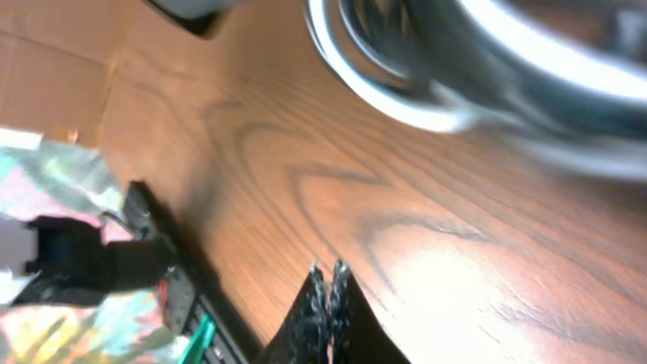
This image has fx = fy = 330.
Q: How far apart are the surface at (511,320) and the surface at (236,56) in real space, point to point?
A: Measured point to point, the surface at (511,320) and the surface at (236,56) are 38.9cm apart.
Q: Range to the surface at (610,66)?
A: Looking through the camera, the surface at (610,66) is about 16.4cm away.
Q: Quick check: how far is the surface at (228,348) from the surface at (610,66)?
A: The straight-line distance between the surface at (228,348) and the surface at (610,66) is 36.1cm.
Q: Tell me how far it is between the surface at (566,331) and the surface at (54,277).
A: Between the surface at (566,331) and the surface at (54,277), the distance is 41.2cm.
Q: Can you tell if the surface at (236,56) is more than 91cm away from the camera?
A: No.
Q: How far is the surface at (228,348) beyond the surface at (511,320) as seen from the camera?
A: Behind the surface at (511,320), at a greater camera distance, sits the surface at (228,348), by 13.7cm.
